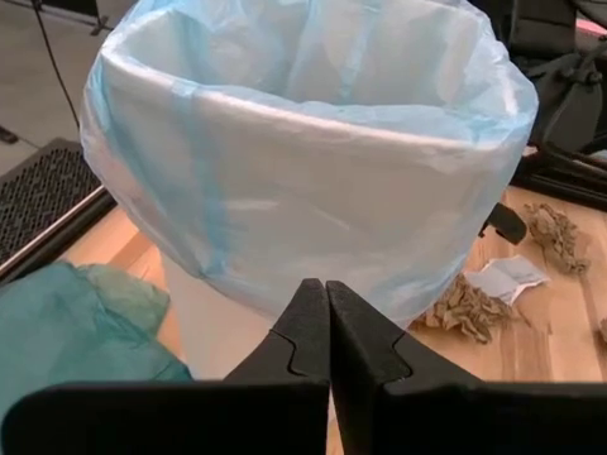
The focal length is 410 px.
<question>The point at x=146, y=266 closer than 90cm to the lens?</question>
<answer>yes</answer>
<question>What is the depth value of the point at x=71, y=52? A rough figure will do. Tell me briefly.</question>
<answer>It's roughly 277cm from the lens.</answer>
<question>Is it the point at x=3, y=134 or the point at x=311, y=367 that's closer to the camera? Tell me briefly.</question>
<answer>Pretty sure it's the point at x=311, y=367.</answer>
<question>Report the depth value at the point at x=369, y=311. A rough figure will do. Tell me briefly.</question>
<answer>Looks like 8cm.</answer>
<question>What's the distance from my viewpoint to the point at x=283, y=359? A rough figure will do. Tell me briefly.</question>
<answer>Somewhere near 6cm.</answer>
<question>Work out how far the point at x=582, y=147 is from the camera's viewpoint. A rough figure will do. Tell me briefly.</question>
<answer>Depth: 34cm.</answer>
